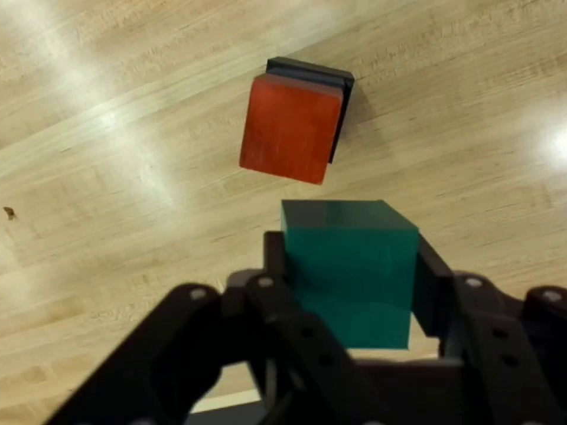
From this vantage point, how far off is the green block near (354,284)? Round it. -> It's 6in away.
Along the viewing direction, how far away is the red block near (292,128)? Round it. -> Approximately 9in.
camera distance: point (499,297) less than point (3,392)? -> yep
